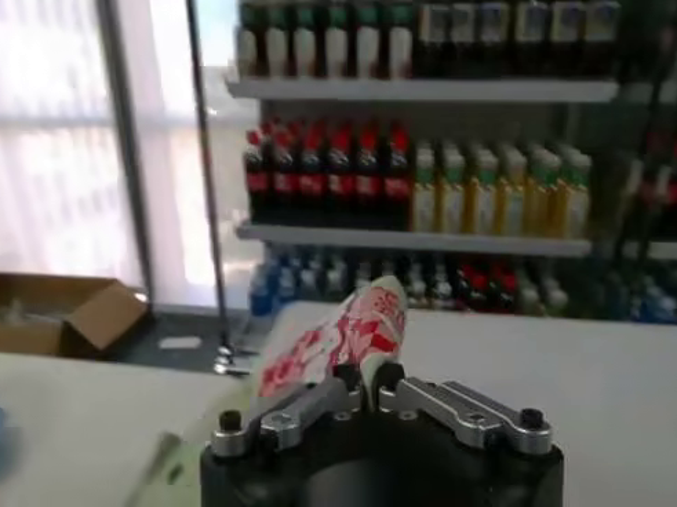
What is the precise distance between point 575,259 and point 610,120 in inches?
13.86

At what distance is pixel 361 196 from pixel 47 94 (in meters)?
1.477

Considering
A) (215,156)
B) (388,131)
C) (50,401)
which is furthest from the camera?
(215,156)

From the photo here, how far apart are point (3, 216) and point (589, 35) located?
2.320 meters

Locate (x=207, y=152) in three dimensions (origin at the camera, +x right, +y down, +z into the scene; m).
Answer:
(-0.303, -0.234, 1.055)

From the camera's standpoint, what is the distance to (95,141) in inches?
72.91

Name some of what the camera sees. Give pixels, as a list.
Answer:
- shirt (352, 331)

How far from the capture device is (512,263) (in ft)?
4.175

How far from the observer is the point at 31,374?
504 millimetres

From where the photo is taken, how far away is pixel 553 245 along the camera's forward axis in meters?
1.091

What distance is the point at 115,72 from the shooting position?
1723 mm

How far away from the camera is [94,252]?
2.034 metres

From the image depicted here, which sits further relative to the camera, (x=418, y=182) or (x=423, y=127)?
(x=423, y=127)

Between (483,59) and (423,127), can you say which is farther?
(423,127)

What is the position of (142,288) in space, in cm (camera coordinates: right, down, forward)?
(-88.4, 15.9, 204.5)

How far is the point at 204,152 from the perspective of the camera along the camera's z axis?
1.052m

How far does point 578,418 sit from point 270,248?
3.604 feet

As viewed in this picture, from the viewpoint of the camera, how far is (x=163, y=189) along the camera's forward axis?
1.877 m
